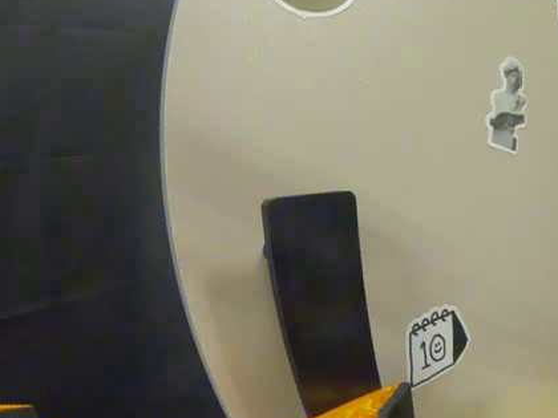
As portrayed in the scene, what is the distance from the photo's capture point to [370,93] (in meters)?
0.19

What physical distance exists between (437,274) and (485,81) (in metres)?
0.13

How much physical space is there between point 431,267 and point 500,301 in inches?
2.71

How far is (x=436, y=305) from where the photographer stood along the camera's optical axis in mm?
213

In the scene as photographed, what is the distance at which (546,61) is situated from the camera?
0.24m

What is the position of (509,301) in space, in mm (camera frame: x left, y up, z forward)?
(-144, -70, 236)

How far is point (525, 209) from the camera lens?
23.7 cm

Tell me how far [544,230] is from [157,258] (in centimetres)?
100.5

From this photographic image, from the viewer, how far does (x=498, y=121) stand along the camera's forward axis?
0.22m

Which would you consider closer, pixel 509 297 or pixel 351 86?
pixel 351 86

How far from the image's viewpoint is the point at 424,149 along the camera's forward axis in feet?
0.67

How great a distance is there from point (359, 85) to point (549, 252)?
194 millimetres

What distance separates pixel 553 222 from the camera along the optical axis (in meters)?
0.25

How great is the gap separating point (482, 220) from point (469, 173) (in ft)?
0.11

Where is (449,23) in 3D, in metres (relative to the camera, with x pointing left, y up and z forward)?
(-0.084, 0.121, 0.206)

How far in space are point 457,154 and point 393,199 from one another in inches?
2.05

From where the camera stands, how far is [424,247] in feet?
0.68

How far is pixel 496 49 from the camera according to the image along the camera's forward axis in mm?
220

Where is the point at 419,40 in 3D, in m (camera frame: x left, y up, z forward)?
(-0.065, 0.101, 0.200)

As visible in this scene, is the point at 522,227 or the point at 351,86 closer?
the point at 351,86
